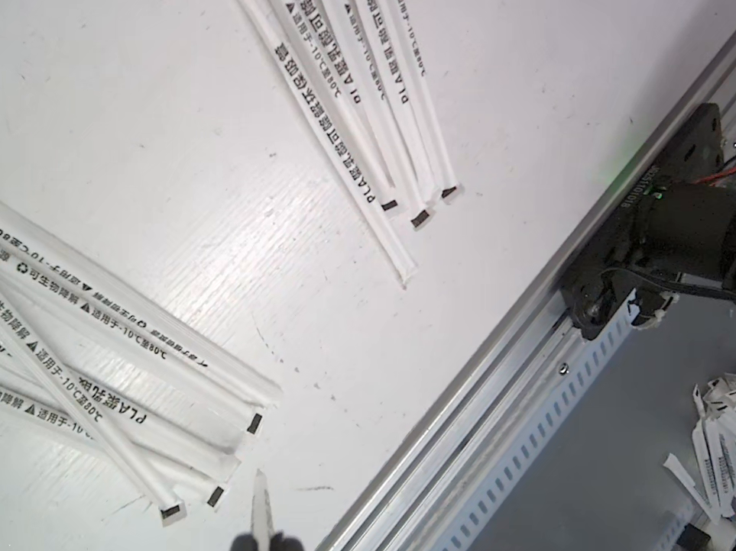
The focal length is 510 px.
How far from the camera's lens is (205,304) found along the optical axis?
238 millimetres

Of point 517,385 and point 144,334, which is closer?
point 144,334

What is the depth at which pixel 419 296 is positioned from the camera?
1.075 ft

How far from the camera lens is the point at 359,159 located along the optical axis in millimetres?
270

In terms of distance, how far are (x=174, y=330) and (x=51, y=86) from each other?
108 mm

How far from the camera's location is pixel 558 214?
395 millimetres

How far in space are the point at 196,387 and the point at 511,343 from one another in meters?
0.245

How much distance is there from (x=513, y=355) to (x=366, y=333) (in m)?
0.145

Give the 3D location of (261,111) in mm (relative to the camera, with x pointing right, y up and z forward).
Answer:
(-50, 71, 232)

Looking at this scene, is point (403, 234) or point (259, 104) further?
point (403, 234)

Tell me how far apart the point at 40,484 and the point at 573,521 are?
48.6 centimetres

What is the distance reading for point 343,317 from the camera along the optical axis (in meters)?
0.294

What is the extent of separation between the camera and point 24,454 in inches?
7.91

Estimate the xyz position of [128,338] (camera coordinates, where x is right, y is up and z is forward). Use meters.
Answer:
(-0.107, -0.026, 0.213)

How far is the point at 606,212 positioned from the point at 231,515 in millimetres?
342

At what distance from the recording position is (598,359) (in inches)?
18.83

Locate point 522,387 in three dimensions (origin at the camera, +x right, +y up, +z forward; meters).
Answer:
(0.114, -0.081, 0.424)

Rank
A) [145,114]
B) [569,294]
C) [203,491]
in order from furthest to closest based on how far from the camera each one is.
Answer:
[569,294]
[203,491]
[145,114]

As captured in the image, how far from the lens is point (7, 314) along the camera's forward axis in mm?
178

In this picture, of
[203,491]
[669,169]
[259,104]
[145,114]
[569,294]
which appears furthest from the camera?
[669,169]

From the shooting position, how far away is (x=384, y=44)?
26.1cm

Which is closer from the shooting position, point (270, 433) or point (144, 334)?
point (144, 334)

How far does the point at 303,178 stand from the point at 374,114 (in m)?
0.049
